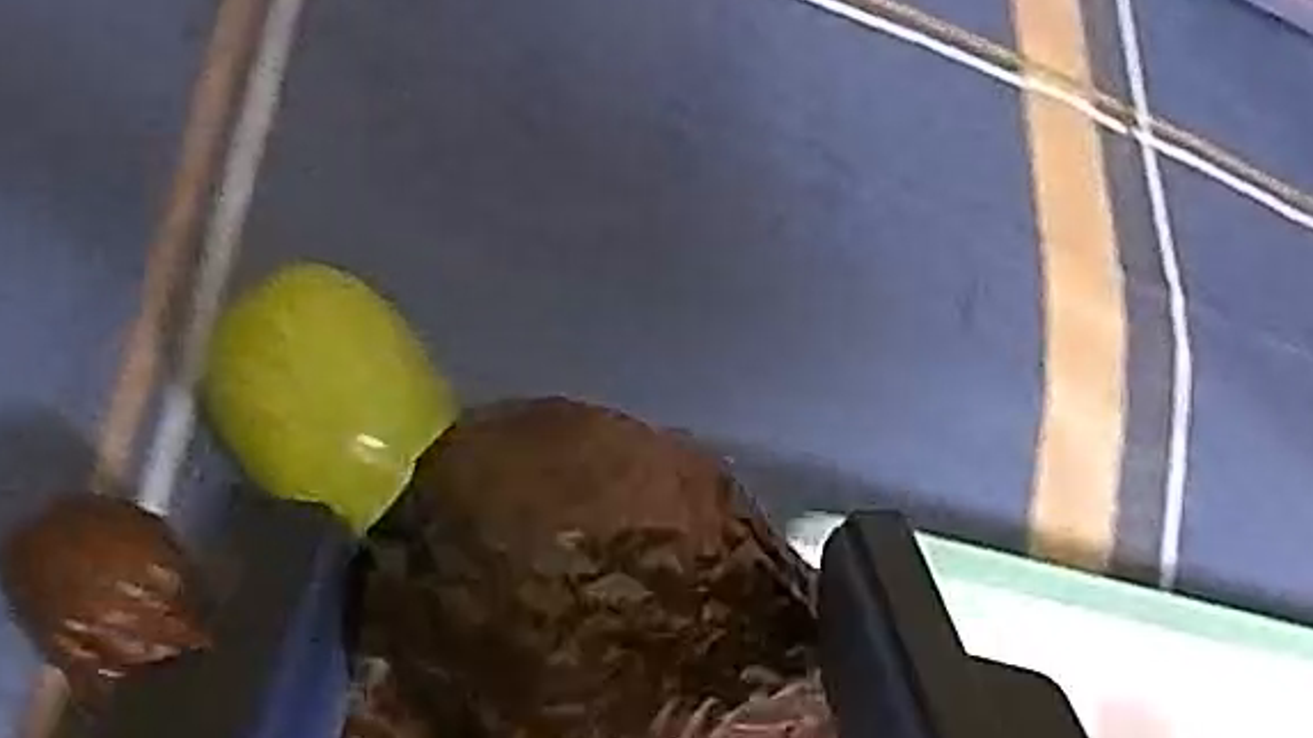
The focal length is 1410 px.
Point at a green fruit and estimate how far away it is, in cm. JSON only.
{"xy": [324, 393], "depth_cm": 22.7}
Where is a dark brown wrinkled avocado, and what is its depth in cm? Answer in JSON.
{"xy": [592, 631], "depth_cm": 10.3}
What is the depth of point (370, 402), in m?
0.229
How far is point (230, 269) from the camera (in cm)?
26.0
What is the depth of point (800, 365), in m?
0.296
